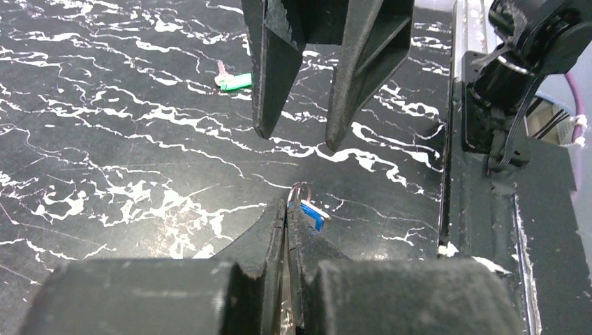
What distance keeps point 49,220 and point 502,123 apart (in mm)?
477

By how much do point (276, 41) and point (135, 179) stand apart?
0.682ft

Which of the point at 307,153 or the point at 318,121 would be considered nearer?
the point at 307,153

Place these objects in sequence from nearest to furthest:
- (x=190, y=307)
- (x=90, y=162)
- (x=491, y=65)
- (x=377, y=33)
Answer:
1. (x=190, y=307)
2. (x=377, y=33)
3. (x=90, y=162)
4. (x=491, y=65)

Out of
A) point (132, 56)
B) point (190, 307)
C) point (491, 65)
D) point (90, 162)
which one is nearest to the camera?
point (190, 307)

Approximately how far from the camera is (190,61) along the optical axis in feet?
1.315

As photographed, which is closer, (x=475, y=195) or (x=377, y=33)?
(x=377, y=33)

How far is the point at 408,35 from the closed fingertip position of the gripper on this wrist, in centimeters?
11.5

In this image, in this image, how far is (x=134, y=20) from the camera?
0.455m

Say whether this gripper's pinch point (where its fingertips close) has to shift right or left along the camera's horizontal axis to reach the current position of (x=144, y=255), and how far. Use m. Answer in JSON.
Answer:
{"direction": "left", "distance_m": 0.118}

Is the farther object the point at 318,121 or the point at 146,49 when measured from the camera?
the point at 146,49

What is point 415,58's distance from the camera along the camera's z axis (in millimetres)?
432

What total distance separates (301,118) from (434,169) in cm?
15.4

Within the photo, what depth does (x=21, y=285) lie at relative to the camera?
0.228 metres

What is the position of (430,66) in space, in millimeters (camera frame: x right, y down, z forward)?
(198, -147, 423)

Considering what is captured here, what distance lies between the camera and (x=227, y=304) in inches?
1.41

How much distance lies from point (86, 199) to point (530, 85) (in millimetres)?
465

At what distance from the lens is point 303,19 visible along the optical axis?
7.25 inches

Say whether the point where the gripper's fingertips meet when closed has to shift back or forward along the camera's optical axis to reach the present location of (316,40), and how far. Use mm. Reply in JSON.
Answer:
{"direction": "forward", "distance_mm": 46}

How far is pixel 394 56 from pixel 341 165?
0.500 feet

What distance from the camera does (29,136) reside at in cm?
31.2

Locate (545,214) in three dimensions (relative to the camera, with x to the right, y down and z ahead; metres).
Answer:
(0.246, 0.043, 0.288)

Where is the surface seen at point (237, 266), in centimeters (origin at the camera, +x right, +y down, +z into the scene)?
(-0.7, 1.2, 3.9)

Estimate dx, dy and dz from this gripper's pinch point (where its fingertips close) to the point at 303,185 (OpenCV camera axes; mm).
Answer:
(15, -3, 145)

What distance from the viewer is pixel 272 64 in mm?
158

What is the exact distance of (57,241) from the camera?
9.78 inches

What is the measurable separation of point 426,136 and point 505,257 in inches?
5.70
